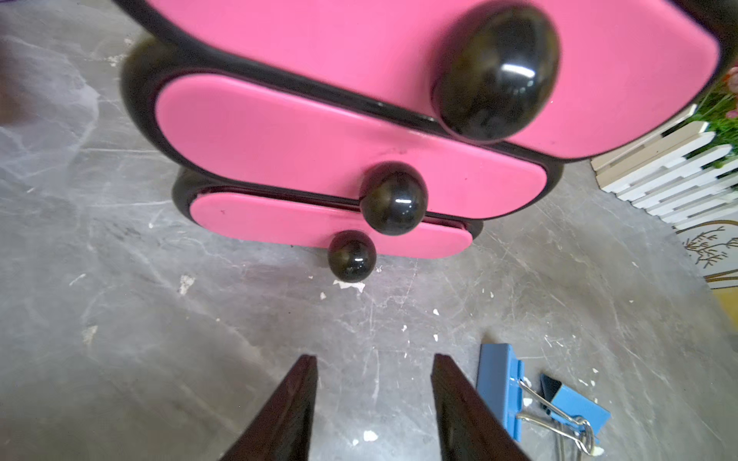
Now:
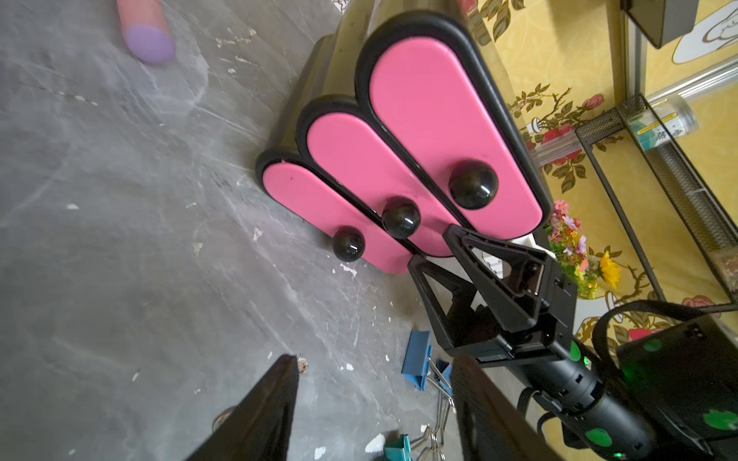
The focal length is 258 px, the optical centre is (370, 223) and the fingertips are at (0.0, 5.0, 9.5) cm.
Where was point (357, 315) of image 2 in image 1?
[373, 350]
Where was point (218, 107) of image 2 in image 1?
[115, 139]
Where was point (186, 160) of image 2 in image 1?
[69, 222]
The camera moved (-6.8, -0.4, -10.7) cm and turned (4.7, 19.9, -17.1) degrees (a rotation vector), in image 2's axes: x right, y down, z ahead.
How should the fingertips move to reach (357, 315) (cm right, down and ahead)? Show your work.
Match in image 1: (373, 350)
Lens distortion: small
Without the rotation = (373, 350) rotated by (-4.7, -19.9, 17.1) degrees = (231, 370)
Parallax in x = 231 − 357 = -126 px
Pixels from centre = 231 − 370 = -139 px
Depth = (focal length × move right − pixels from centre × move ahead) / parallax = (258 × (-6.8) − (-139) × (-10.7)) / (-126) = (-1754.4 − 1487.3) / (-126) = -3241.7 / (-126) = 25.7 cm
Right of the camera ≈ -1.3 cm
Down from the camera ≈ 8.6 cm
Offset = (right, down, depth) − fingertips = (-1.3, 8.6, 25.7) − (0.0, 5.0, 9.5) = (-1.3, 3.6, 16.2) cm
Between the fingers? no
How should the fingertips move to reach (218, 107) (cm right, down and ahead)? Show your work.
Match in image 1: (115, 139)
Lens distortion: small
Without the rotation = (115, 139) rotated by (-4.7, -19.9, 17.1) degrees = (-77, -4)
Parallax in x = -77 − 218 = -295 px
Pixels from centre = -77 − 370 = -447 px
Depth = (focal length × move right − pixels from centre × move ahead) / parallax = (258 × (-6.8) − (-447) × (-10.7)) / (-295) = (-1754.4 − 4782.9) / (-295) = -6537.3 / (-295) = 22.2 cm
Right of the camera ≈ -13.2 cm
Down from the camera ≈ -9.4 cm
Offset = (right, down, depth) − fingertips = (-13.2, -9.4, 22.2) − (0.0, 5.0, 9.5) = (-13.2, -14.4, 12.7) cm
Between the fingers? no
